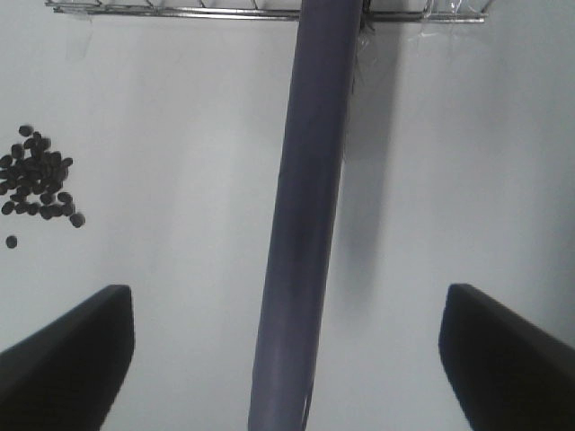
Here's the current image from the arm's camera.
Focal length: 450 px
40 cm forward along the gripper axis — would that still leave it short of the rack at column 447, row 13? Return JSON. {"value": false}
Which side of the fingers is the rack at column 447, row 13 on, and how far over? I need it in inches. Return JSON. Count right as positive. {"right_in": 4.3}
